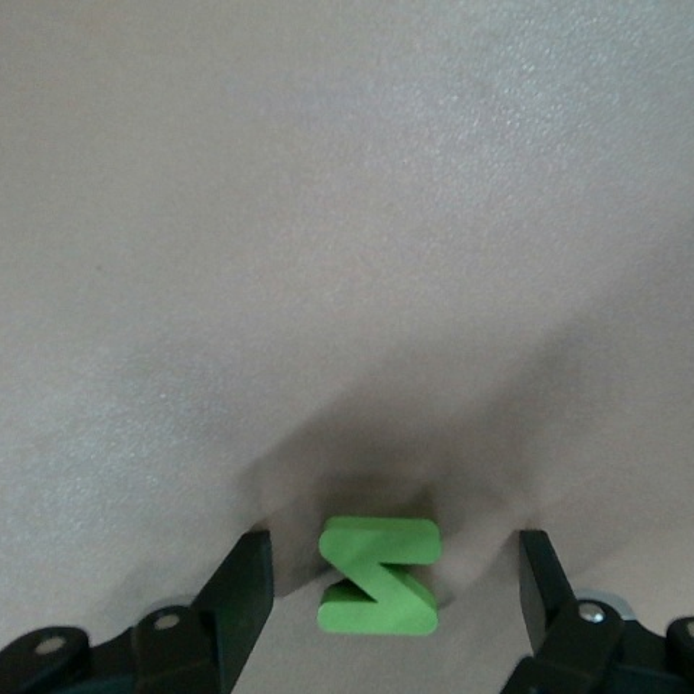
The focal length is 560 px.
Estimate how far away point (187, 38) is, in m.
0.13
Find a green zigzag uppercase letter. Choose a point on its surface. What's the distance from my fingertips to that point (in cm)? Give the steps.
Where the fingertips would meet: pixel (394, 553), depth ≈ 16.4 cm
Green zigzag uppercase letter: pixel (380, 577), depth ≈ 14.5 cm
Forward = object depth - fingertip depth = 14.5 - 16.4 = -1.9 cm
Right of the fingertips ≈ -0.2 cm
Down from the fingertips ≈ -0.1 cm
Distance = √(forward² + right² + down²) = √((-1.9)² + (-0.2)² + (-0.1)²) = 1.9 cm
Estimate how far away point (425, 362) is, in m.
0.14
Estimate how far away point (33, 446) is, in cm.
14.6
